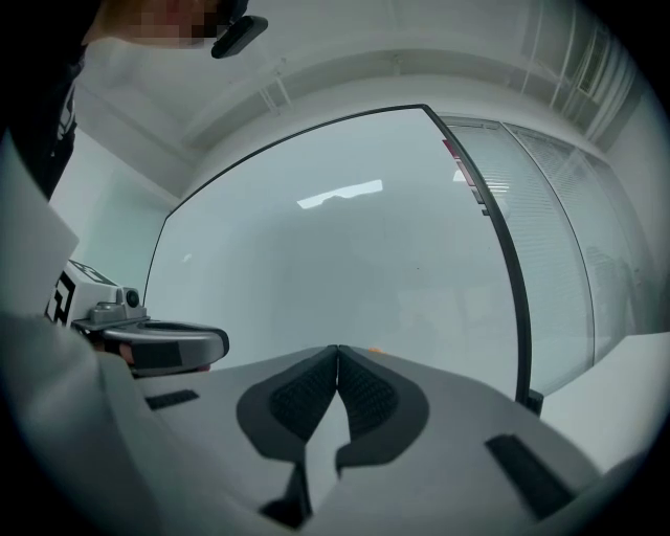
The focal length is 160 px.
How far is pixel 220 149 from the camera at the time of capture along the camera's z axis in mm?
1461

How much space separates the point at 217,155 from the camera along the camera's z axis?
1410 mm

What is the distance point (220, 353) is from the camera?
0.103 metres

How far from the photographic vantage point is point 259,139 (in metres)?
1.133
